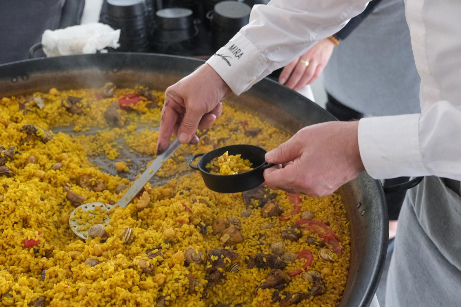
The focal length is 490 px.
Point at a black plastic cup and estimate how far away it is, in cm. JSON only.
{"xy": [236, 178], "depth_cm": 86.4}
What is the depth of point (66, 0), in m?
1.749
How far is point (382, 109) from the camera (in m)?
1.555
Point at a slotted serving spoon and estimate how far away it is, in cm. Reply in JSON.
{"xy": [127, 193], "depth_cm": 100.6}
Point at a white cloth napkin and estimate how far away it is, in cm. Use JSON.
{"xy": [79, 39], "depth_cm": 137.9}
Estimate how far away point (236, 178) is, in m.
0.864
